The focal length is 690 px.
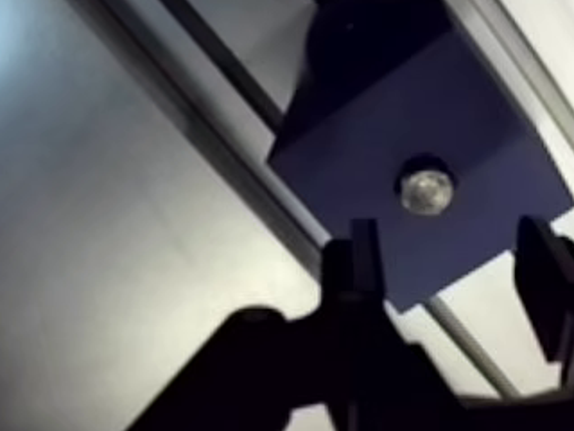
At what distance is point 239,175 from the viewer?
29.8cm

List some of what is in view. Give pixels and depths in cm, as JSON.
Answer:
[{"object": "dark blue block", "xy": [361, 101], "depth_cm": 20.8}]

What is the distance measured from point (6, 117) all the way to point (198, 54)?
0.310ft

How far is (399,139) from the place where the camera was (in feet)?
0.696

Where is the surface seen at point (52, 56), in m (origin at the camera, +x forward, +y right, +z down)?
(0.276, -0.100, -0.066)

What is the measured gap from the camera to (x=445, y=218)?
223mm

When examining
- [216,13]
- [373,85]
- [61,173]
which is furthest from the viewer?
[61,173]

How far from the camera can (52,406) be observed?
0.380 metres

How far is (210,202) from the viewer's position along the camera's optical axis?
0.978ft

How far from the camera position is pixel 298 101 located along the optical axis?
248mm

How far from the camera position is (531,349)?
0.327 metres

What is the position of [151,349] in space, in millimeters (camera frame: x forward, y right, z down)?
(346, -70, 69)

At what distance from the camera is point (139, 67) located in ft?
0.914

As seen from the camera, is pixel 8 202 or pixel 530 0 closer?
pixel 530 0

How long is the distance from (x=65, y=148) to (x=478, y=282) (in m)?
0.199

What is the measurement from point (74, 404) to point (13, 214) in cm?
12.5

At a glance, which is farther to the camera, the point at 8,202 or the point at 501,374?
the point at 501,374

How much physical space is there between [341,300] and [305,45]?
0.508 feet
